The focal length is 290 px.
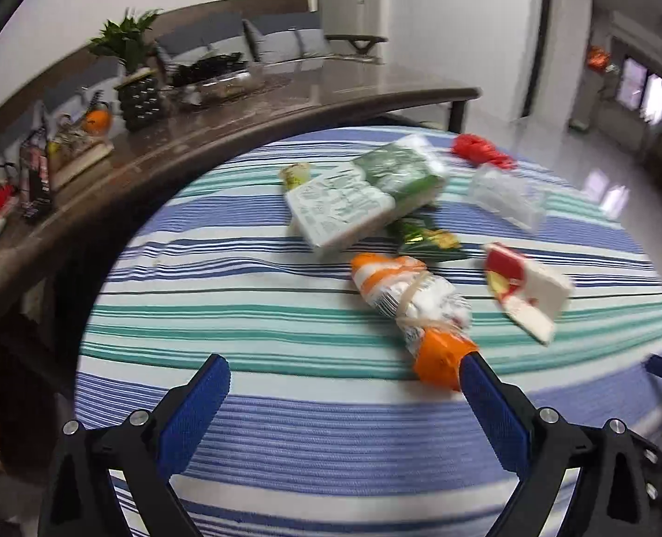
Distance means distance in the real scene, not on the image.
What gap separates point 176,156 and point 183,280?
8.44 inches

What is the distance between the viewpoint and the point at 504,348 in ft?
0.524

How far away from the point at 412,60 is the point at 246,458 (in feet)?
10.066

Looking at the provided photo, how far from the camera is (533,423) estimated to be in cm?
5.8

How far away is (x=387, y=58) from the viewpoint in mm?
2332

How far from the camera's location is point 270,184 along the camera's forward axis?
0.298 metres

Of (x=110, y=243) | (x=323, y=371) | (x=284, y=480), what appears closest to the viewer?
(x=284, y=480)

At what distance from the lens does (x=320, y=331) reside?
6.90 inches

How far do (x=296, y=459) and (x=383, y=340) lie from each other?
3.47 inches

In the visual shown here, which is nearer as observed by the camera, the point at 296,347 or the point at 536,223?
the point at 296,347

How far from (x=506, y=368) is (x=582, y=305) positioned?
0.118 meters

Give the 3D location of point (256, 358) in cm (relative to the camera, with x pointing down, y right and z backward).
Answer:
(5.4, -4.6, -16.3)

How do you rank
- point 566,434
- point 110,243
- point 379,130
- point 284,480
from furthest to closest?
point 379,130, point 110,243, point 284,480, point 566,434

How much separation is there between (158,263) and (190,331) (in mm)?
86

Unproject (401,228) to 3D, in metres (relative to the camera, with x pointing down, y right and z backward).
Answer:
(-0.032, 0.055, -0.216)

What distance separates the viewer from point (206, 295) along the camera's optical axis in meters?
0.197

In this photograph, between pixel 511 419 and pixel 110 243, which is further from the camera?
pixel 110 243

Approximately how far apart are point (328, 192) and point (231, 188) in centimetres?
15.8

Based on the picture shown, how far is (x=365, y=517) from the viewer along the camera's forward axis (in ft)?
0.325

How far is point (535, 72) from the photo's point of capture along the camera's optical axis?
6.814 feet

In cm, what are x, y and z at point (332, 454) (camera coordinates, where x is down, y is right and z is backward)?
(9.5, -0.1, -12.4)

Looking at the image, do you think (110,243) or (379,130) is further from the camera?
(379,130)

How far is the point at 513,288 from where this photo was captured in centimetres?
18.4
